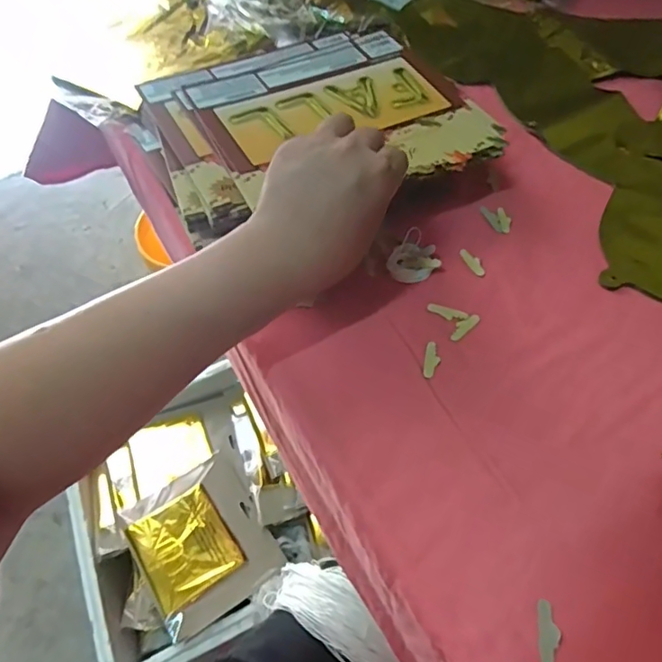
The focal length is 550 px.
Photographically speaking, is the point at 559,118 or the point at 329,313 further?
the point at 559,118

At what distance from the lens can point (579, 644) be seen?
0.833 ft

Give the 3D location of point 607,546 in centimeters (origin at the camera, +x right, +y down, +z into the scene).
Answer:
(14.3, 11.2, 28.3)

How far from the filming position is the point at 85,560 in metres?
0.76

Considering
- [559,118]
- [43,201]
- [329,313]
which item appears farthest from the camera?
[43,201]

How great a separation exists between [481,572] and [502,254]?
226 mm

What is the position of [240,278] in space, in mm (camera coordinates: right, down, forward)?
(-50, -29, 299)

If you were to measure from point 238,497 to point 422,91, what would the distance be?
0.59 metres

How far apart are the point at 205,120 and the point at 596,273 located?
305 mm

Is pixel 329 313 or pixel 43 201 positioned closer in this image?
pixel 329 313

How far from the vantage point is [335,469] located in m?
0.30

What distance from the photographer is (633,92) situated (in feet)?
1.62

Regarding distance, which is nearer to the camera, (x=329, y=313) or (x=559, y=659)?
(x=559, y=659)

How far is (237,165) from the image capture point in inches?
14.63

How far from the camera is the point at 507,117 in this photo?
1.574 feet

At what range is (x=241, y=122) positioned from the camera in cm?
40.0

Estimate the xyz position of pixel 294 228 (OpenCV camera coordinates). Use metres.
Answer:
(-0.020, -0.056, 0.297)

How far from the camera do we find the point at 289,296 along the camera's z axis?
1.013ft

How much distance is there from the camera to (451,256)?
39.4cm

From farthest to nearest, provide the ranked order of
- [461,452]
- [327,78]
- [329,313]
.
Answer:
[327,78], [329,313], [461,452]

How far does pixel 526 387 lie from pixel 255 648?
29.0cm

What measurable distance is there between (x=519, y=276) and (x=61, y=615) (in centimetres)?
104.8

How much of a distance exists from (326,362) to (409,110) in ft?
0.71
